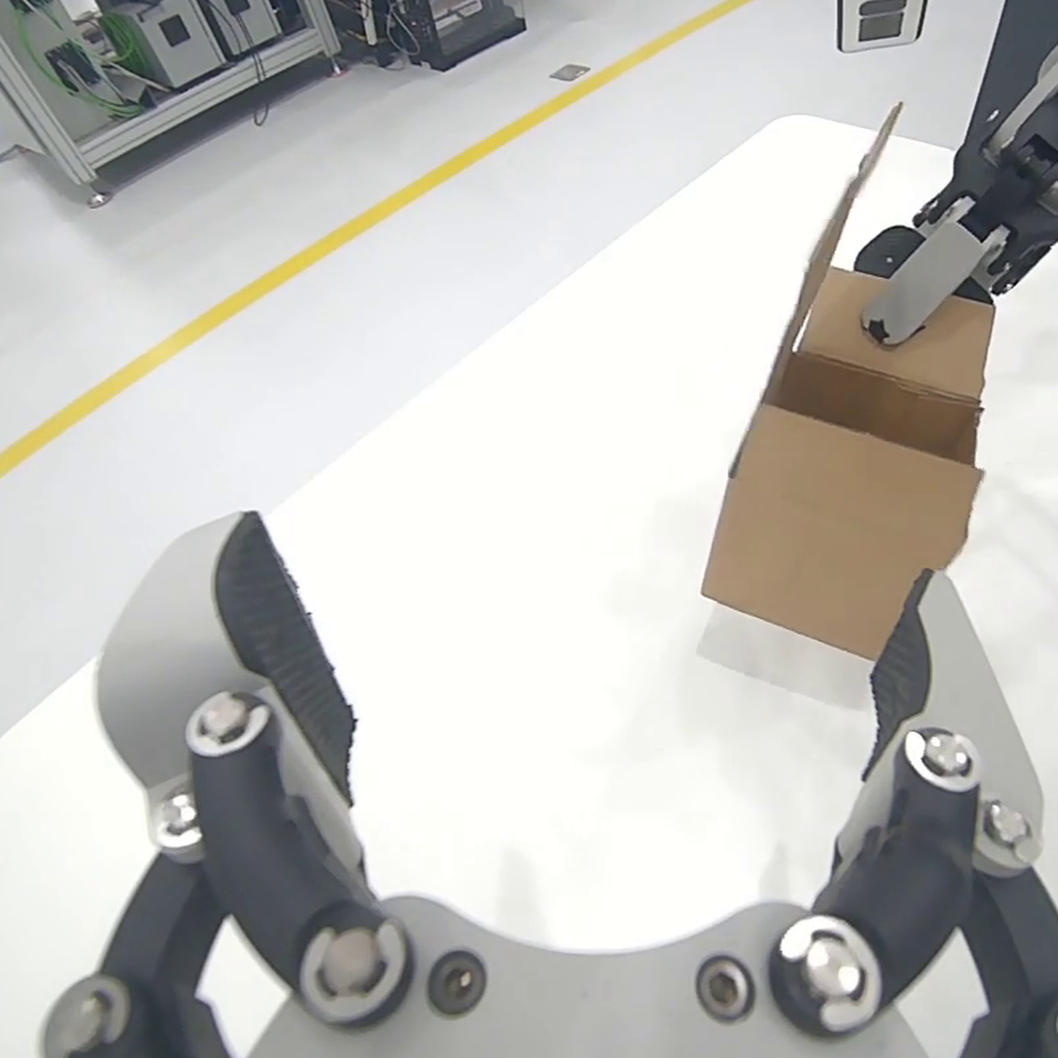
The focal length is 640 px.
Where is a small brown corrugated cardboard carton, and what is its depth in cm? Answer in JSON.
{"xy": [855, 476], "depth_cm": 21.9}
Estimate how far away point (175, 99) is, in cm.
227.8
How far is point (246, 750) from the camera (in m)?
0.075
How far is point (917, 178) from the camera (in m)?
0.538
